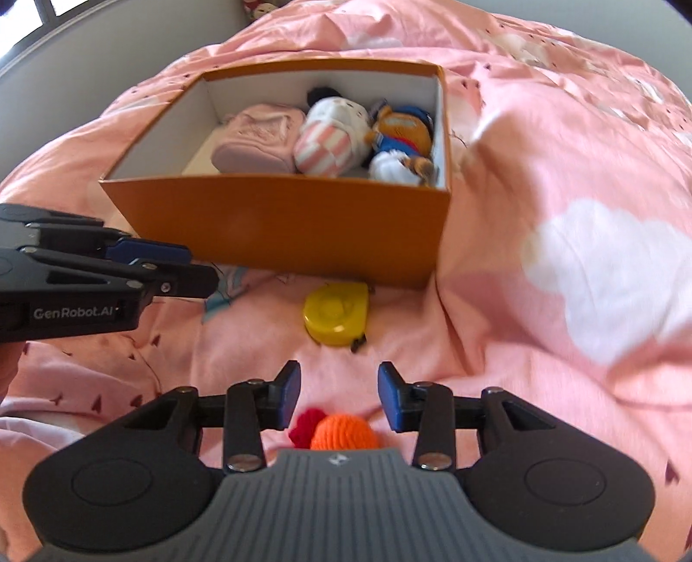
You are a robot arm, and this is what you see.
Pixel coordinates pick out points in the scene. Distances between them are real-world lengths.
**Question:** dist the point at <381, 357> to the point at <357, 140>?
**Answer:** About 21.7 centimeters.

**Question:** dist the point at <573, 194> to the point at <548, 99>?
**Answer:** About 16.9 centimeters.

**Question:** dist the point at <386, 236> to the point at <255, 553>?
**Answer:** About 20.6 centimeters.

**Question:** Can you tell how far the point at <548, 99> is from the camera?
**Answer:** About 26.7 centimeters.

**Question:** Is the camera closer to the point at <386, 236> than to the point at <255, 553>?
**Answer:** No.

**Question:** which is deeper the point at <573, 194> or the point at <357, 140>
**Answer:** The point at <357, 140>.

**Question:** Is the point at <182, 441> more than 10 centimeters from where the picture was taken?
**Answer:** No.

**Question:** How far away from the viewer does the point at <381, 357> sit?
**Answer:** About 23.3 centimeters.

